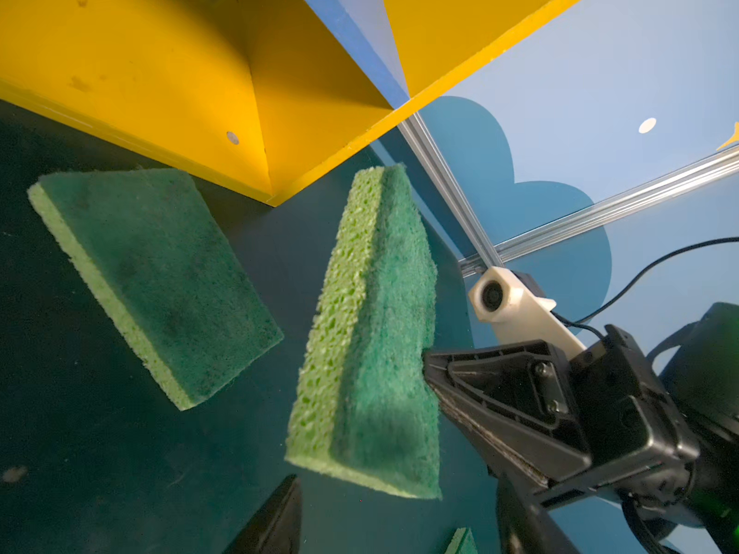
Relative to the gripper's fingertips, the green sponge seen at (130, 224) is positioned five inches to the left, two inches up and four inches forward.
